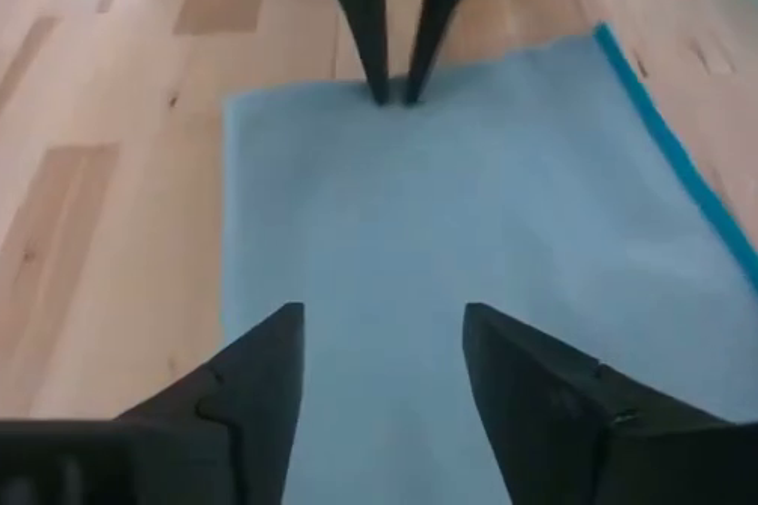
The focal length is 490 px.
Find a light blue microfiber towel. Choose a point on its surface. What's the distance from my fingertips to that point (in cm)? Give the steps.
Where the fingertips would meet: at (386, 319), depth ≈ 10.9 cm
Light blue microfiber towel: at (514, 196), depth ≈ 18.7 cm
Ahead = object depth − fingertip depth = 18.7 − 10.9 = 7.8 cm
Right of the fingertips ≈ 5.6 cm
Down from the fingertips ≈ -3.3 cm
Total distance = √(ahead² + right² + down²) = √(7.8² + 5.6² + (-3.3)²) = 10.2 cm
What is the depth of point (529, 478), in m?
0.078
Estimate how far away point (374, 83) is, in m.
0.207
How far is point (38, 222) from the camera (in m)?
0.202
